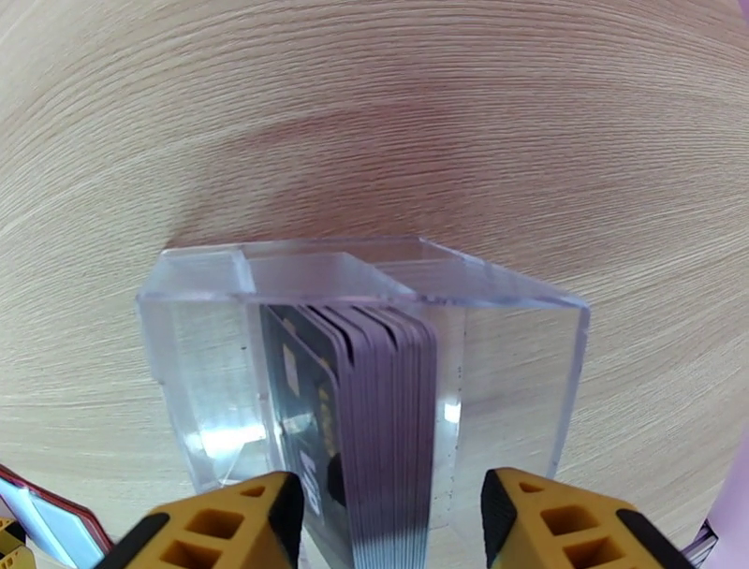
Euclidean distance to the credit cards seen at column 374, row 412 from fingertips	3.6 centimeters.
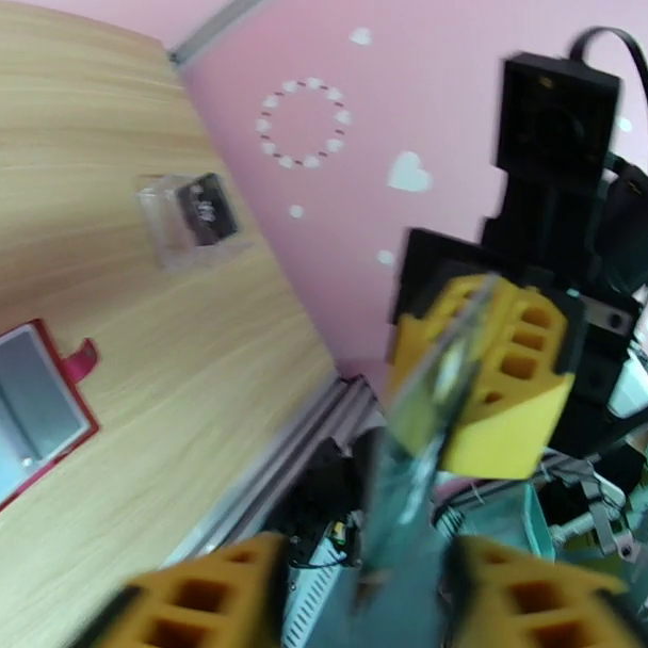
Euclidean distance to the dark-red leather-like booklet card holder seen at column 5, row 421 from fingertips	27.7 centimeters.
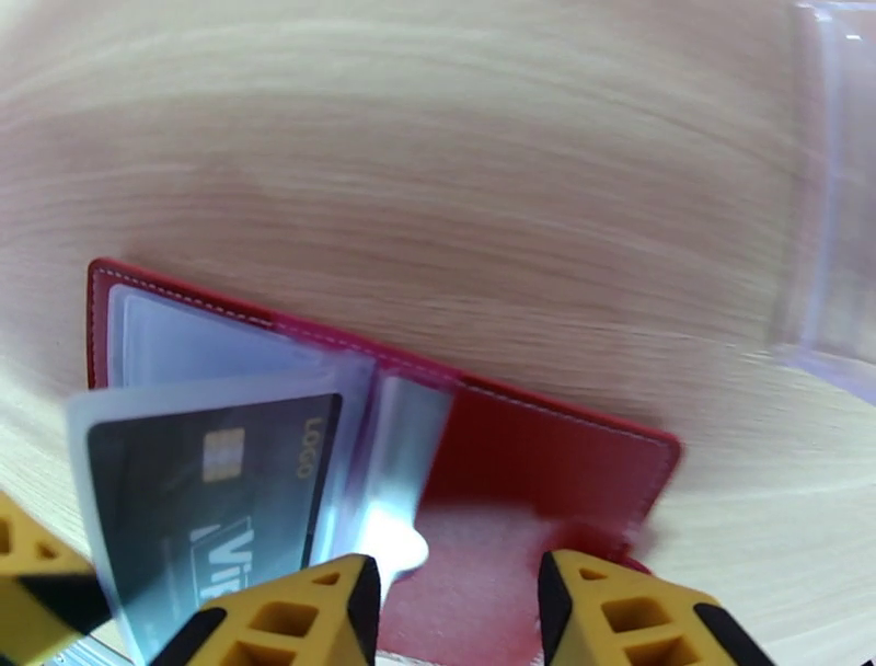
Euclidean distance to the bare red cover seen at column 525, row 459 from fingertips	3.1 centimeters.
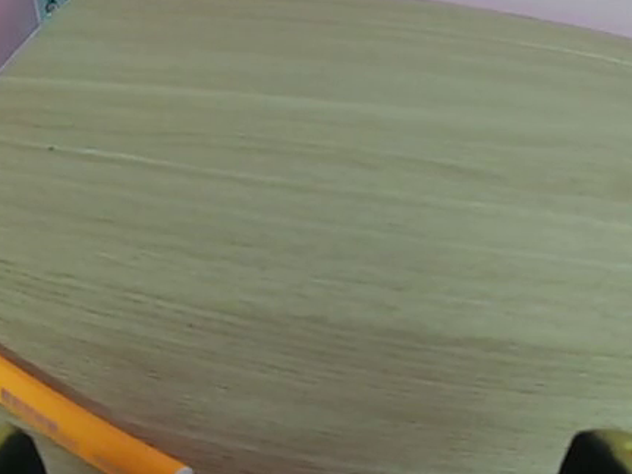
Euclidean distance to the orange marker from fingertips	12.9 centimeters.
